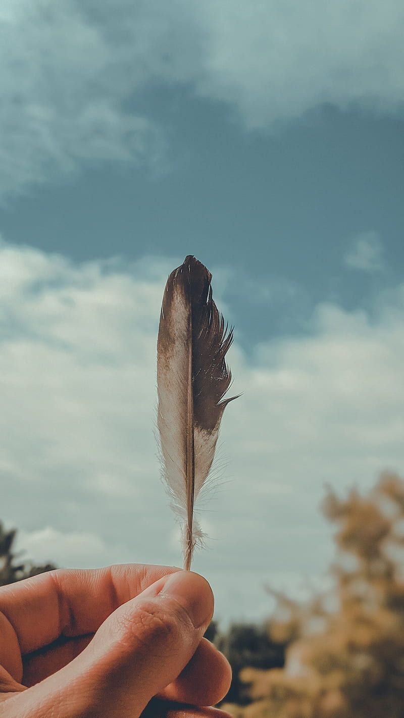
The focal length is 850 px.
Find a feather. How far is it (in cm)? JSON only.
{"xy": [189, 389], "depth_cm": 28.6}
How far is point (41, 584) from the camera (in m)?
0.28
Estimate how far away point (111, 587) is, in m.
0.29
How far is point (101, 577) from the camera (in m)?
0.29
